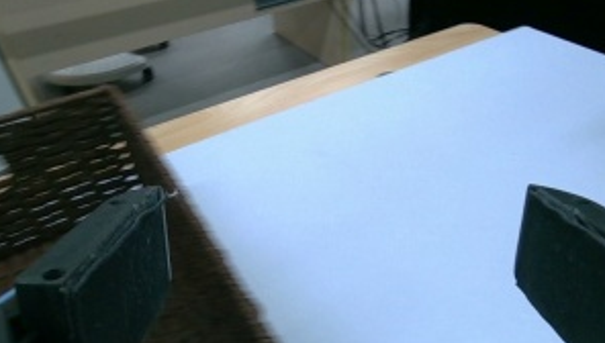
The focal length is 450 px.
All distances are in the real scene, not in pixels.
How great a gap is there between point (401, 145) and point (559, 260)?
1.267ft

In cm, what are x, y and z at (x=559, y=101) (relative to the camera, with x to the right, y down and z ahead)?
(30.0, -8.2, 52.2)

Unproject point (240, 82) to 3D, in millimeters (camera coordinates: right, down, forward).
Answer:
(-254, -360, 1813)

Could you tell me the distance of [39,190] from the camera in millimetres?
353

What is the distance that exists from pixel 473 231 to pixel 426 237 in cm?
4.1

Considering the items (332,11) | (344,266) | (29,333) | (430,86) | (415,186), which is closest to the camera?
(29,333)

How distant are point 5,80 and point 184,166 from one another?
107.0cm

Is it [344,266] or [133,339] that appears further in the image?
[344,266]

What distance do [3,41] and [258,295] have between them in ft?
4.090

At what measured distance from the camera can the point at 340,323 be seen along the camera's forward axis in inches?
12.09

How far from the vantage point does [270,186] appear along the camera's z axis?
0.425 meters

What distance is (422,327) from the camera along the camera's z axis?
303 mm

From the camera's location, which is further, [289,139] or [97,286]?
[289,139]

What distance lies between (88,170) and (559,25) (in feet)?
3.537

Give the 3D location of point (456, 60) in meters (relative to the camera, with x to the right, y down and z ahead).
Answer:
(0.211, -0.153, 0.614)

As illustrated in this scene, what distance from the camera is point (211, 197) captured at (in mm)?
416

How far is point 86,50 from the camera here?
1341mm

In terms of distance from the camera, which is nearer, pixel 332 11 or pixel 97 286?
pixel 97 286

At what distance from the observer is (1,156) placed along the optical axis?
324mm

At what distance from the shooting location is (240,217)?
1.292 feet

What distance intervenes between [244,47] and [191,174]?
1.733m

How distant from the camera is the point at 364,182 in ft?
1.388

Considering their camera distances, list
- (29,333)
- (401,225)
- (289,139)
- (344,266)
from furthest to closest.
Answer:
(289,139)
(401,225)
(344,266)
(29,333)
